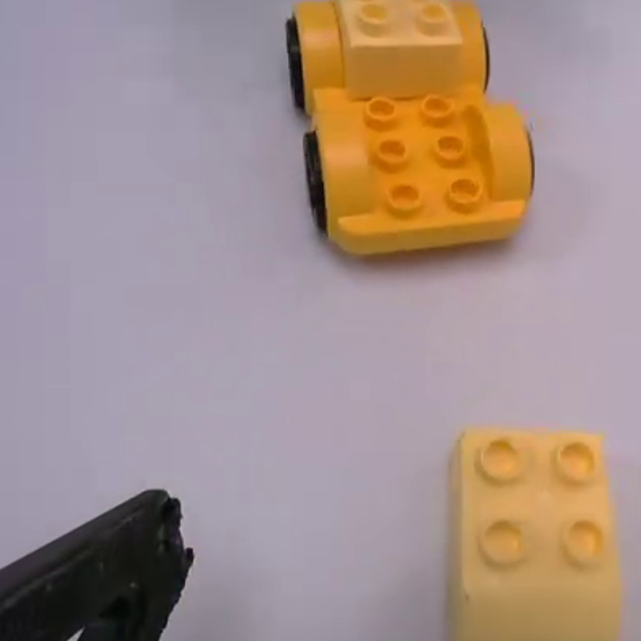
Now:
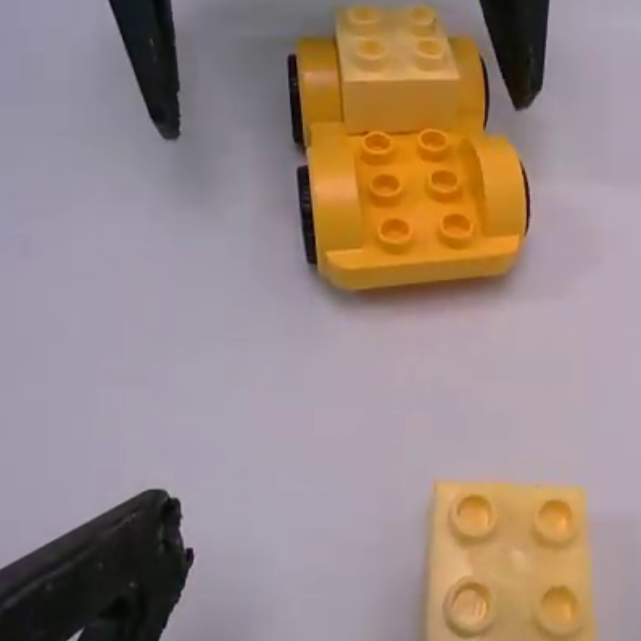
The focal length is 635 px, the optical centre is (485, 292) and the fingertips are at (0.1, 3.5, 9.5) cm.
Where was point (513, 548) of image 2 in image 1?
[539, 489]
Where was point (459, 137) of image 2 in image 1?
[464, 103]
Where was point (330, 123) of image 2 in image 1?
[333, 88]
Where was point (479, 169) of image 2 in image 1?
[485, 135]
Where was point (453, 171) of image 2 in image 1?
[458, 136]
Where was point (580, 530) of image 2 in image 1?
[601, 470]
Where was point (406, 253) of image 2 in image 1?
[416, 218]
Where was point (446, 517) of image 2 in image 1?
[474, 462]
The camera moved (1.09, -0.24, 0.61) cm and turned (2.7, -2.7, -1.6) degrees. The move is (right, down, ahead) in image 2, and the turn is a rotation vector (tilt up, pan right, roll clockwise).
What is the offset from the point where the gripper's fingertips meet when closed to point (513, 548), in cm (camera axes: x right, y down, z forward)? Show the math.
In image 1: (539, 489)
Lens distortion: small
With the camera's turn undone = (539, 489) rotated by (-2.7, 2.7, 1.6) degrees = (564, 525)
Disparity in x = 564 - 513 = 51 px
Pixels from centre = 564 - 485 = 79 px
Depth = (focal length * move right - pixels from centre * move ahead) / disparity = (635 * 1.09 - 79 * 0.61) / 51 = (692.15 - 48.19) / 51 = 643.96 / 51 = 12.6 cm
Right of the camera = (x - centre x) * depth / focal length = (513 - 485) * 12.6 / 635 = 0.6 cm
Down from the camera = (y - centre y) * depth / focal length = (548 - 292) * 12.6 / 635 = 5.1 cm
Offset = (right, down, depth) - fingertips = (0.6, 5.1, 12.6) - (0.1, 3.5, 9.5) = (0.5, 1.6, 3.1) cm
Between the fingers? no
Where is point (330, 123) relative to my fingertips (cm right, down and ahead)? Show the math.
In image 1: (333, 88)
Lens distortion: small
With the camera's turn undone = (333, 88) rotated by (-2.7, 2.7, 1.6) degrees = (371, 119)
Disparity in x = 371 - 330 = 41 px
Pixels from centre = 371 - 485 = -114 px
Depth = (focal length * move right - pixels from centre * move ahead) / disparity = (635 * 1.09 - (-114) * 0.61) / 41 = (692.15 - (-69.54)) / 41 = 761.69 / 41 = 18.6 cm
Right of the camera = (x - centre x) * depth / focal length = (330 - 485) * 18.6 / 635 = -4.5 cm
Down from the camera = (y - centre y) * depth / focal length = (123 - 292) * 18.6 / 635 = -5.0 cm
Offset = (right, down, depth) - fingertips = (-4.5, -5.0, 18.6) - (0.1, 3.5, 9.5) = (-4.6, -8.5, 9.1) cm
Between the fingers? no
